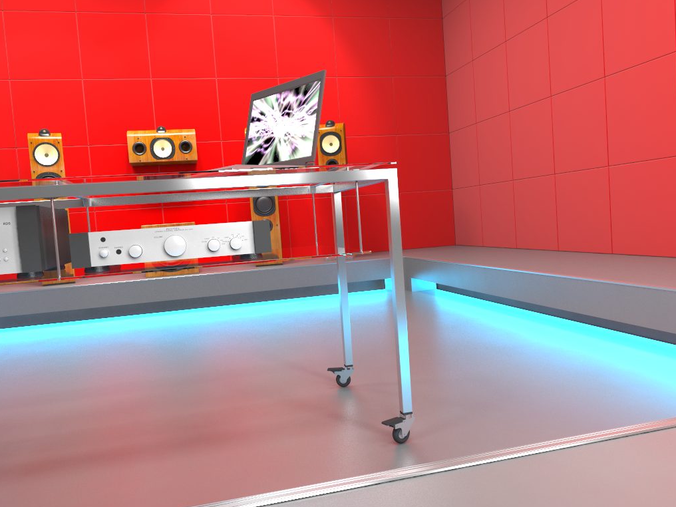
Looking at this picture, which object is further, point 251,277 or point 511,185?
point 511,185

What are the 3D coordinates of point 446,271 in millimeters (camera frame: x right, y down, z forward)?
(673, 114, 3677)

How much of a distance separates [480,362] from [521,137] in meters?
2.46

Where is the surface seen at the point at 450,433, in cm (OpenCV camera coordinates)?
(29, 46, 150)

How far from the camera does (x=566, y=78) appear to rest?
3.64m

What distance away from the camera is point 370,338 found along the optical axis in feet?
8.98

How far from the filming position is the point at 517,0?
407cm

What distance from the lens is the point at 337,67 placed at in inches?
196

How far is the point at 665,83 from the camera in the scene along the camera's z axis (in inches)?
115

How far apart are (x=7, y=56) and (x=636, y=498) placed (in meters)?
4.92

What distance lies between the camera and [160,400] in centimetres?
197

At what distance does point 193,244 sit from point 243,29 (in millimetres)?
3870

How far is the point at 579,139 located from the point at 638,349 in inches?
69.5

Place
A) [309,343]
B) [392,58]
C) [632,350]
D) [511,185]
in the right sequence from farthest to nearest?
[392,58]
[511,185]
[309,343]
[632,350]

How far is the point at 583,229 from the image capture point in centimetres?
361

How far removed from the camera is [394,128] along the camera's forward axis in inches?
202

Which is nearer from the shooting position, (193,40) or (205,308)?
(205,308)

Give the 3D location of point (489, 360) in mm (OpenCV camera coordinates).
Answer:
(562, 397, 2194)

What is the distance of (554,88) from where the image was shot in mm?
3763

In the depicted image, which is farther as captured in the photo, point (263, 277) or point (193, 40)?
point (193, 40)

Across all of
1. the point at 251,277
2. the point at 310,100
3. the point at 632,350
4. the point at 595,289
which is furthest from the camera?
the point at 251,277

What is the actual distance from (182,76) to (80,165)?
104cm

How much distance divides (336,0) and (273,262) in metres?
2.30
